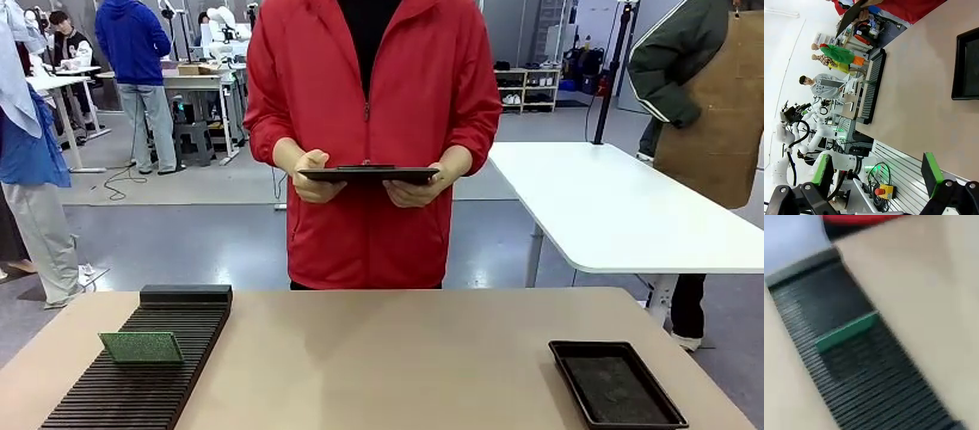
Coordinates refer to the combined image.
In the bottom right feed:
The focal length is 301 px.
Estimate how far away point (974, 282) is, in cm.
67.0
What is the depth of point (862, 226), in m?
0.844
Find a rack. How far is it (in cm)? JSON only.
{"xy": [886, 412], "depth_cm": 50.5}
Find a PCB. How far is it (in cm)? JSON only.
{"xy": [848, 330], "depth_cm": 52.8}
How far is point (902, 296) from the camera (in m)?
0.633
